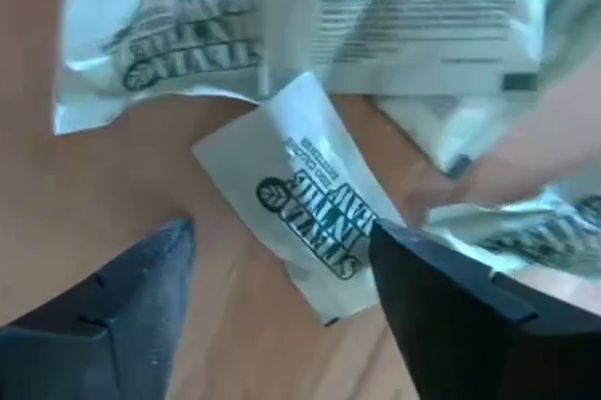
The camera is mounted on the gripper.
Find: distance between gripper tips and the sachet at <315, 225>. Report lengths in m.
0.009 m
